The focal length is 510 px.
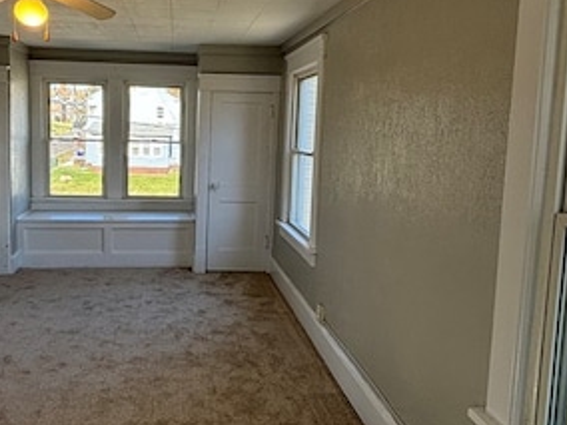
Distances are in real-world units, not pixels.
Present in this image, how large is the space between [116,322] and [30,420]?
53.3 inches

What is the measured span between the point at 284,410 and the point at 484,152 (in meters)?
1.78

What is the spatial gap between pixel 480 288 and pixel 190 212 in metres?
4.27

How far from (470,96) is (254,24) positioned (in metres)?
2.50

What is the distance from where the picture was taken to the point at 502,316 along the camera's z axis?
1665 millimetres

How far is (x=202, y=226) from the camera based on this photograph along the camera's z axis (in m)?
5.20

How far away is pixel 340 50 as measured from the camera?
319cm

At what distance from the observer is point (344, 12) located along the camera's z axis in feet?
10.1

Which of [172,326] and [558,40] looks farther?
[172,326]

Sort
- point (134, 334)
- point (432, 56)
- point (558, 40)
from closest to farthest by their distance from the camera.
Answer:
point (558, 40) → point (432, 56) → point (134, 334)

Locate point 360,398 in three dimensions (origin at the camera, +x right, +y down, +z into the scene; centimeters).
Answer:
(37, 95, 279)

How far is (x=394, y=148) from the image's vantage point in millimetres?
2426

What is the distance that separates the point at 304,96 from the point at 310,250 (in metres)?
1.43

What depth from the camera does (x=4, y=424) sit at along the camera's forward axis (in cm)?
247

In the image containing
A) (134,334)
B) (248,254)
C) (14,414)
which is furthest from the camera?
(248,254)

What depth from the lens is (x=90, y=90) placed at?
530 centimetres

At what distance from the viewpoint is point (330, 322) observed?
3.38 m

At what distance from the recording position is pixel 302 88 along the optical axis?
4.46 meters

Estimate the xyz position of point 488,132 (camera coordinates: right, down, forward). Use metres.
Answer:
(0.64, -0.27, 1.73)

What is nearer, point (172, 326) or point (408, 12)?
point (408, 12)

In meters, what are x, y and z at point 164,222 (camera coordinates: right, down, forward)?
(-1.30, 0.09, 5.29)

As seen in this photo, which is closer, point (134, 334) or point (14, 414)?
point (14, 414)

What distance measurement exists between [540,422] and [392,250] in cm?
96
